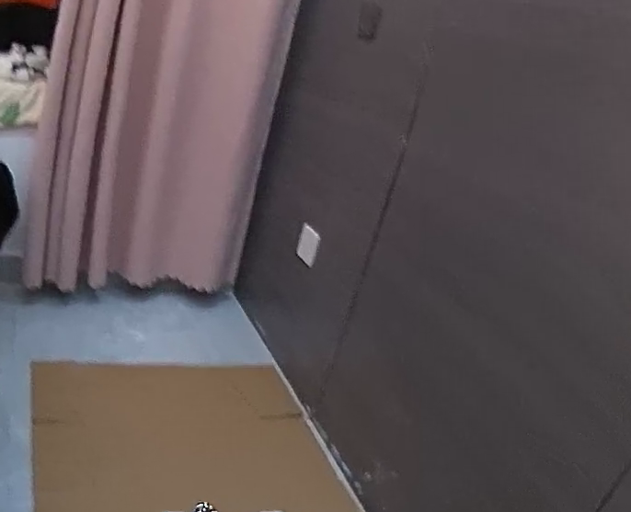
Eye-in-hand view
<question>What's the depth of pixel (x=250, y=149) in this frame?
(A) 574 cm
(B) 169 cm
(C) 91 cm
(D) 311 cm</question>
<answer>B</answer>
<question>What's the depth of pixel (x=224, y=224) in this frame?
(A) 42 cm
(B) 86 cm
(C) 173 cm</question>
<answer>C</answer>
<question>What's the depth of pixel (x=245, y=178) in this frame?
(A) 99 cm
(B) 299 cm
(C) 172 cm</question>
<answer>C</answer>
